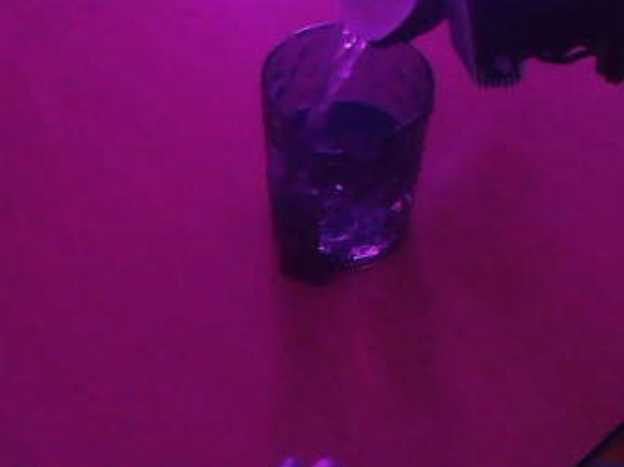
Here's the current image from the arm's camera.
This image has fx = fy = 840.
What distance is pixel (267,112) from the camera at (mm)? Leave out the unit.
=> 367
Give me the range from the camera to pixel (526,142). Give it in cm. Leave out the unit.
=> 49
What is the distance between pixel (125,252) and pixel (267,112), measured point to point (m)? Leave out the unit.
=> 0.12
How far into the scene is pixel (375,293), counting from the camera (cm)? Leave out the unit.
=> 42
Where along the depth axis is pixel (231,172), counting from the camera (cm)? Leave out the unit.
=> 47
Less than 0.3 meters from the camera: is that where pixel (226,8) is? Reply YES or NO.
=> NO
